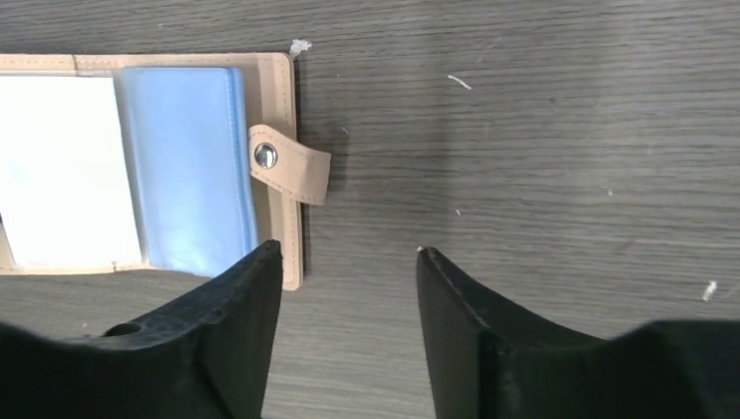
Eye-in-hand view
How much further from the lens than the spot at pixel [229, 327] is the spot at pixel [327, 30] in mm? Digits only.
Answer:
78
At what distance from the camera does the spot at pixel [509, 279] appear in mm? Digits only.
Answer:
183
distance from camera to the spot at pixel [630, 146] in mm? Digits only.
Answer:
158
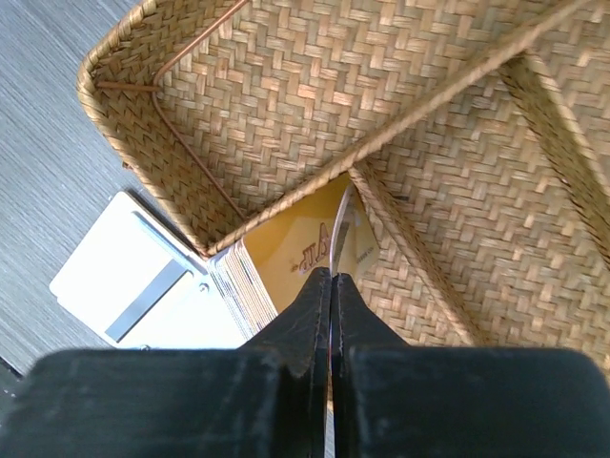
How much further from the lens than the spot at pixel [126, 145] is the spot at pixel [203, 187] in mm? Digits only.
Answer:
41
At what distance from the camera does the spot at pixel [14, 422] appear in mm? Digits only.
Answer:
33
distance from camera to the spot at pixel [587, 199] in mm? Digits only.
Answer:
198
